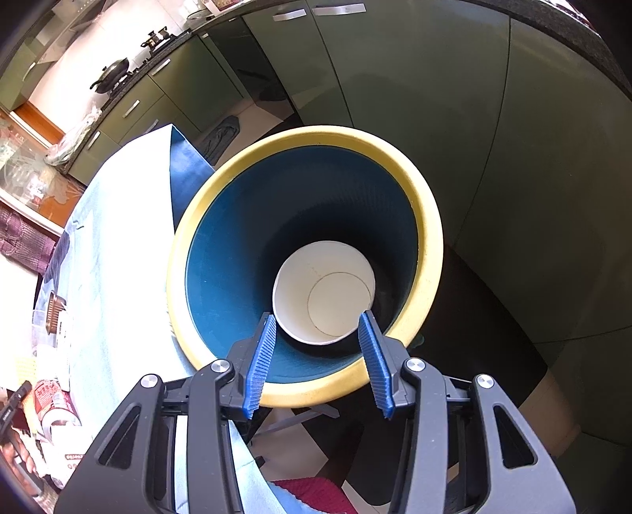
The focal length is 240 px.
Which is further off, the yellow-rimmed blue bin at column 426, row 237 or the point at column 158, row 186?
the point at column 158, row 186
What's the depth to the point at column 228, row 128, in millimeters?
1432 millimetres
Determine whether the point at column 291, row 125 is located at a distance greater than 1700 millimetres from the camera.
no
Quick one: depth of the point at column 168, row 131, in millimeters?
328 millimetres
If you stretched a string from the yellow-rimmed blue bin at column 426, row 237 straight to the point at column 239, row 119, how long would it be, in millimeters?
1696 millimetres
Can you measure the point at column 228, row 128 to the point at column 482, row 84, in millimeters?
1629 millimetres
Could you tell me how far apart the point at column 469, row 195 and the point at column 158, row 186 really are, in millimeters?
555 millimetres
